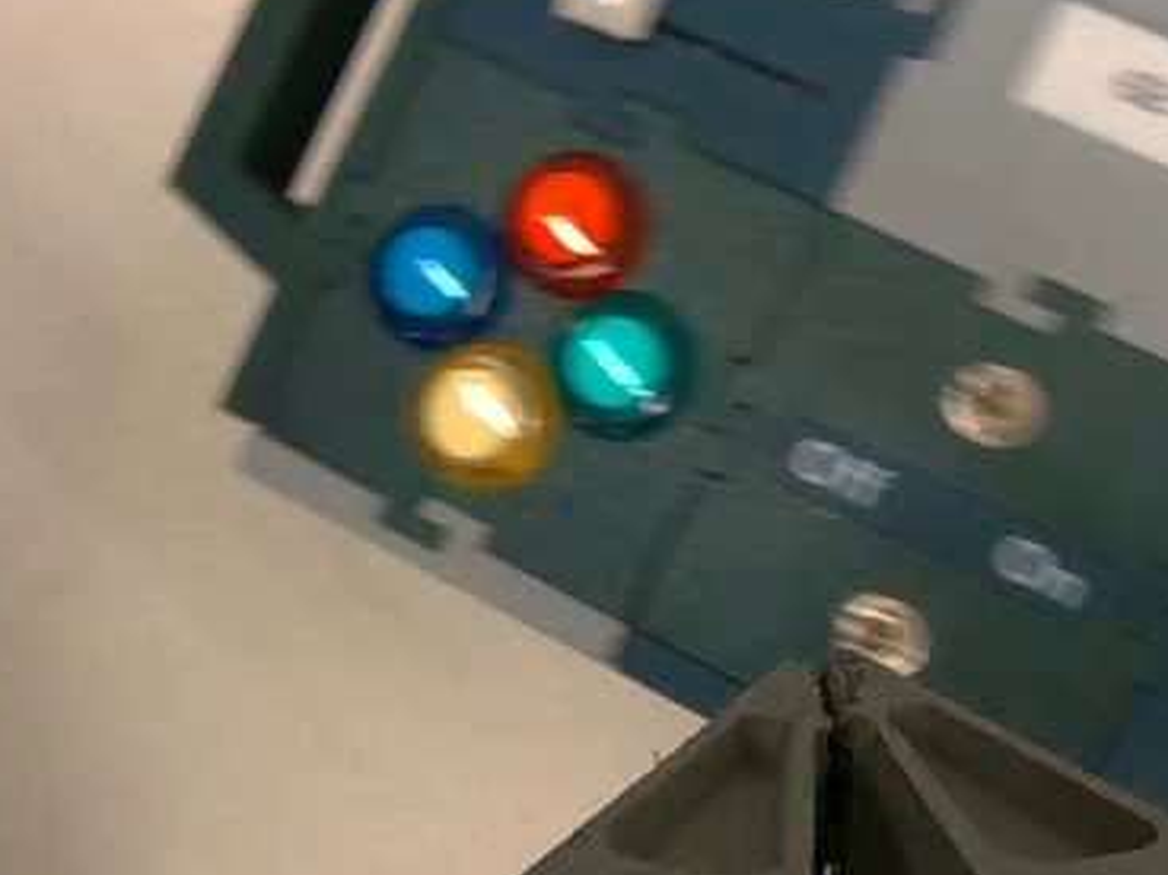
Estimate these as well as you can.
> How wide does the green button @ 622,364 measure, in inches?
1.1 in
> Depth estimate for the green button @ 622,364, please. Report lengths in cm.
28.9 cm
